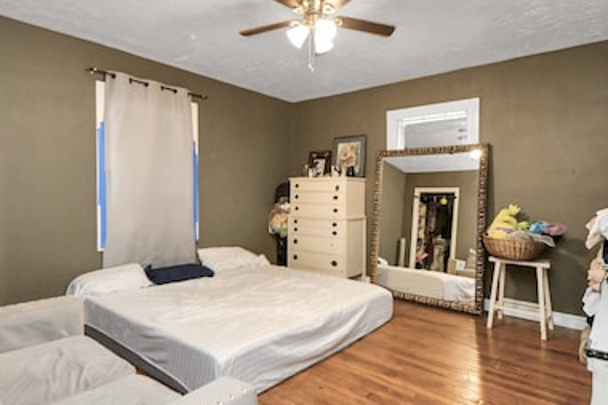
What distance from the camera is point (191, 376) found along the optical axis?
2.00m

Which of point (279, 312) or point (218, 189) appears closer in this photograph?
point (279, 312)

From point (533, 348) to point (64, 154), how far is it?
398 cm

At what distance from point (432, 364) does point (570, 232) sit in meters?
1.76

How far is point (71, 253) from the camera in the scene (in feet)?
10.5

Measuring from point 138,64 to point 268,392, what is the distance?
3081 millimetres

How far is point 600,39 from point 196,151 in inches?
150

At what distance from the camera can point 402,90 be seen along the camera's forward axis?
13.4ft

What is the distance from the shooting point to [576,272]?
10.2 ft

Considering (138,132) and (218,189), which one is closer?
(138,132)

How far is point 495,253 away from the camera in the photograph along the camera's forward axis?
10.2 feet

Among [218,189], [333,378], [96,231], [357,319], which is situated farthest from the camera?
[218,189]

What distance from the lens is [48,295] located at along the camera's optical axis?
121 inches

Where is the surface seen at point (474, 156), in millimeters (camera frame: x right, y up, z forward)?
(1661, 461, 3571)

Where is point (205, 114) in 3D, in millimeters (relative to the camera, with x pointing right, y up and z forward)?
(-1070, 976, 4095)

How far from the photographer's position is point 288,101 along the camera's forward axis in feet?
16.6

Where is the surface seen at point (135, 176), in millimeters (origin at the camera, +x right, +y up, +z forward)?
(-1555, 248, 3494)

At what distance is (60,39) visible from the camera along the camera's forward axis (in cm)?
308

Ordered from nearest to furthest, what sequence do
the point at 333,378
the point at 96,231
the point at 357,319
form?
the point at 333,378 → the point at 357,319 → the point at 96,231

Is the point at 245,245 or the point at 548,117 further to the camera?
the point at 245,245

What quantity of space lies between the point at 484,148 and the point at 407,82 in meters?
1.13

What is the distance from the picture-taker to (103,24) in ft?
9.51

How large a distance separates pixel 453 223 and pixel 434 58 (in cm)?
160
